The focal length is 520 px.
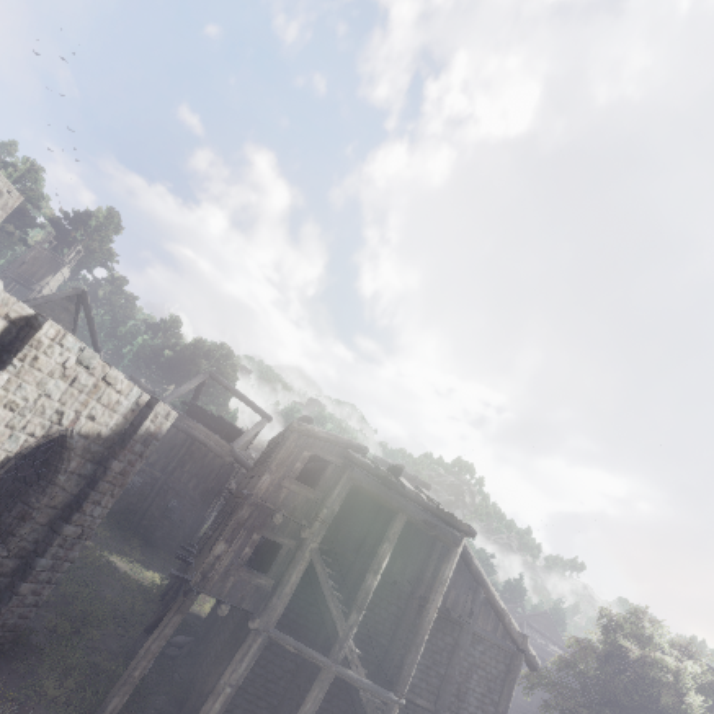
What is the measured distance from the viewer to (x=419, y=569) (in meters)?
18.9

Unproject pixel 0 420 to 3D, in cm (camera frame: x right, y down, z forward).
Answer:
(-744, 139, 1198)

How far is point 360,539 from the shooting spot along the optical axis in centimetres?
1864

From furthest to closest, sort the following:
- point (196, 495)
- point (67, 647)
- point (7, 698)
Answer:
point (196, 495) → point (67, 647) → point (7, 698)

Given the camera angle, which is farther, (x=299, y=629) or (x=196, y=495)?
(x=196, y=495)

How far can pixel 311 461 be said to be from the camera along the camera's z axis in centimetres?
2392

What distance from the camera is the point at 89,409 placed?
14.6 metres

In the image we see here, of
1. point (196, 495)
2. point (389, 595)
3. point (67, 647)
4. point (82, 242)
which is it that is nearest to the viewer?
point (67, 647)

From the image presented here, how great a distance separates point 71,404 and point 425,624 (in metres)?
12.1

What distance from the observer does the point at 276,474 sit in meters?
16.5

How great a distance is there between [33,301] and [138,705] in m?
23.1

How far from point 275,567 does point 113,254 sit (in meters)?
61.5

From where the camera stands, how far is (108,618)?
1976 cm

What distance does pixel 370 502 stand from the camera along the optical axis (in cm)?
1904

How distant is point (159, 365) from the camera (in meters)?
74.3

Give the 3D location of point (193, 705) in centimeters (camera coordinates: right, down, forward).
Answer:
(-477, 1047, 1615)

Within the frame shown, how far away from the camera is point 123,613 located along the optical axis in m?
20.5

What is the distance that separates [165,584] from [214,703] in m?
9.62

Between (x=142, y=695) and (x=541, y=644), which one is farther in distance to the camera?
(x=541, y=644)

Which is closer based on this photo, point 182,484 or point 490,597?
point 490,597

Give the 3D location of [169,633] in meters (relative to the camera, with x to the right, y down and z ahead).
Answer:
(-4.95, 7.50, 14.66)

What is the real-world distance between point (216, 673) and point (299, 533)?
508 centimetres

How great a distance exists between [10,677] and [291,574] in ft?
23.7
